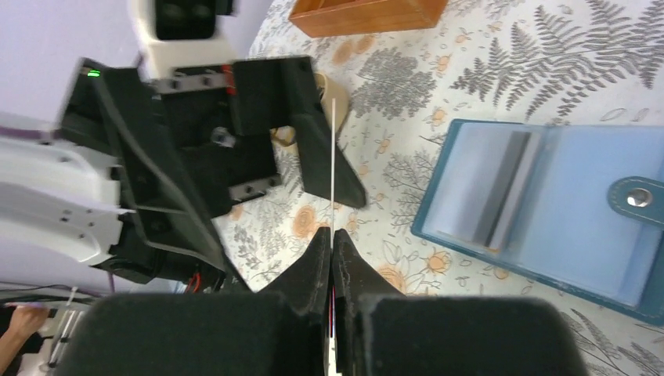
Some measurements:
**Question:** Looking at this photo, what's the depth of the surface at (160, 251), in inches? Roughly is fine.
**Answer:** 20 inches.

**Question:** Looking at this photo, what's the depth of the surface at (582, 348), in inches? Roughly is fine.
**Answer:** 7 inches.

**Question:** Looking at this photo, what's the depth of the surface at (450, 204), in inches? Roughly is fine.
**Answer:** 10 inches.

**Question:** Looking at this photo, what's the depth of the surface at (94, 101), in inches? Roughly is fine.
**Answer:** 9 inches.

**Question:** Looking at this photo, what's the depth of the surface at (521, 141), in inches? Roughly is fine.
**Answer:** 9 inches.

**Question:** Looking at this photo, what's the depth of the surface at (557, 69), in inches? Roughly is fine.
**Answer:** 10 inches.

